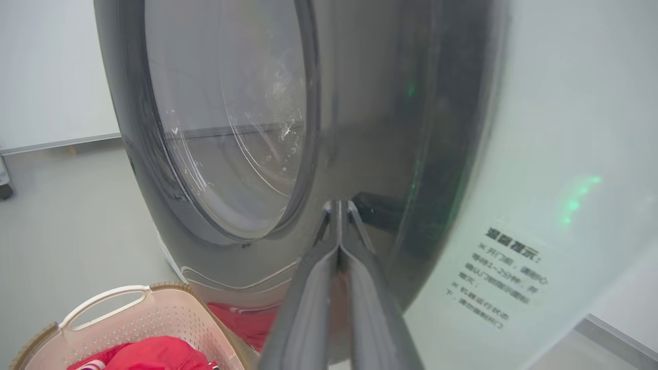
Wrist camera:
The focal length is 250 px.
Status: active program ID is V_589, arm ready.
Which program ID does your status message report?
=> The status message reports program ID V_589.
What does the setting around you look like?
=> It looks like an indoor space with a plain grey floor and white walls or panels.
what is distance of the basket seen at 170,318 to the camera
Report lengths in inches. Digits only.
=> 15.6
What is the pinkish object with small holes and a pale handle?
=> A laundry basket
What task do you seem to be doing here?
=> I seem to be handling laundry at a washing machine, with my gripper by its door.
